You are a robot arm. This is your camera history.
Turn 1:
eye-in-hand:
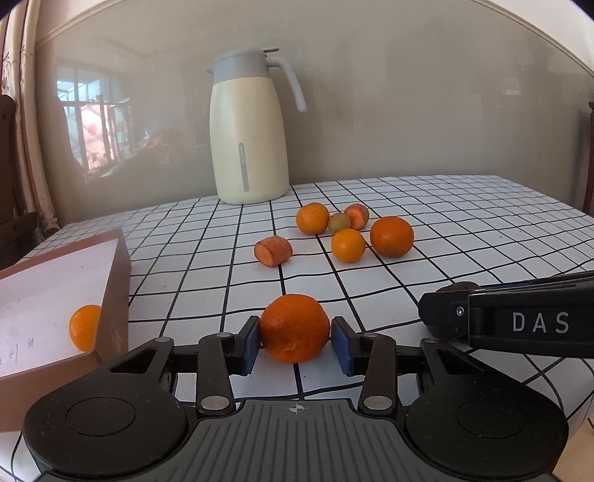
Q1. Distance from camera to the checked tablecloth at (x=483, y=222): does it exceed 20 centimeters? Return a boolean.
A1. true

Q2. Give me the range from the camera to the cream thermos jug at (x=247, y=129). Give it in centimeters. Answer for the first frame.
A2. I'd estimate 39.7 centimeters.

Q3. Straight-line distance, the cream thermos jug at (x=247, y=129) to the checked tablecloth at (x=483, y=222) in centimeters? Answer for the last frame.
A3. The distance is about 37.2 centimeters.

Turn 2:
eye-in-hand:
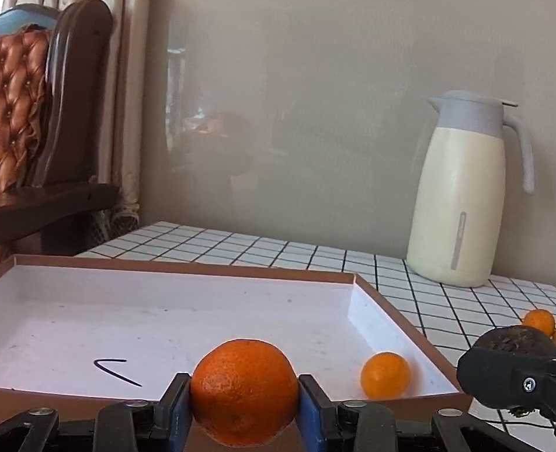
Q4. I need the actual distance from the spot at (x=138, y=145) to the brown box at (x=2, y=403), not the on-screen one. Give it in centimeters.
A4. Estimated: 64.3 centimeters.

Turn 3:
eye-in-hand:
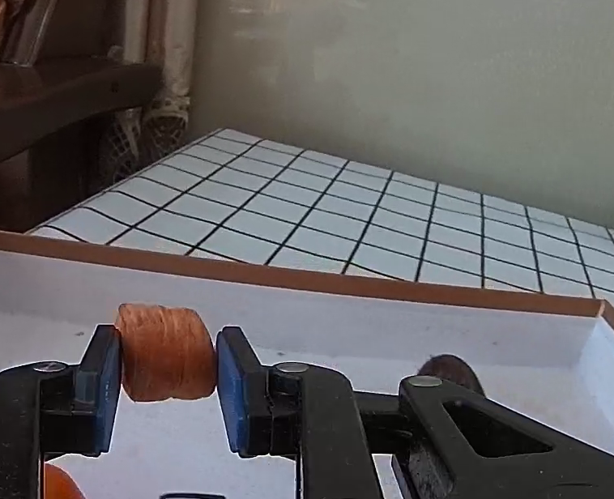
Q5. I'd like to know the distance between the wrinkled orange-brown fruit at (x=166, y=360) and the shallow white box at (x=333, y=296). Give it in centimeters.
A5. Roughly 15.7 centimeters in a straight line.

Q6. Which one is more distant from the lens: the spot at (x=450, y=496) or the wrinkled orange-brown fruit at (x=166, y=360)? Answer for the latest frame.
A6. The wrinkled orange-brown fruit at (x=166, y=360) sits farther back.

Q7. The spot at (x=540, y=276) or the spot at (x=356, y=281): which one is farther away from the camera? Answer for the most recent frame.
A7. The spot at (x=540, y=276) is the more distant one.

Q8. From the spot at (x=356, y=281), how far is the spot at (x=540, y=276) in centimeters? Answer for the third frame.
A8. Around 21.9 centimeters, point to point.

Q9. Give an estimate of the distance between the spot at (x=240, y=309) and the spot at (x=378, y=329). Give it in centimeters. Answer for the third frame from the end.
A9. Just about 10.1 centimeters.

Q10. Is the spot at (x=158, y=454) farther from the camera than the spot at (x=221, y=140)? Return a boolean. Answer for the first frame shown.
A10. false

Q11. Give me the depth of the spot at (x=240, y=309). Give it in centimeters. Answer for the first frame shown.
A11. It's 20.2 centimeters away.

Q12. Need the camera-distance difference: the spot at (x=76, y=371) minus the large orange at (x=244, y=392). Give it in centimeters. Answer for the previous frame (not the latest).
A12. Approximately 14.0 centimeters.

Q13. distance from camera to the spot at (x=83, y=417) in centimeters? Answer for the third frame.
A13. About 9.5 centimeters.

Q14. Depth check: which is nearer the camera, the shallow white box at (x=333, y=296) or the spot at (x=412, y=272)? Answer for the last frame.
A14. The shallow white box at (x=333, y=296), it seems.

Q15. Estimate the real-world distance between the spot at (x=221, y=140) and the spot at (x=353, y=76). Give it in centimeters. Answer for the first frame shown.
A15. That's roughly 32.3 centimeters.

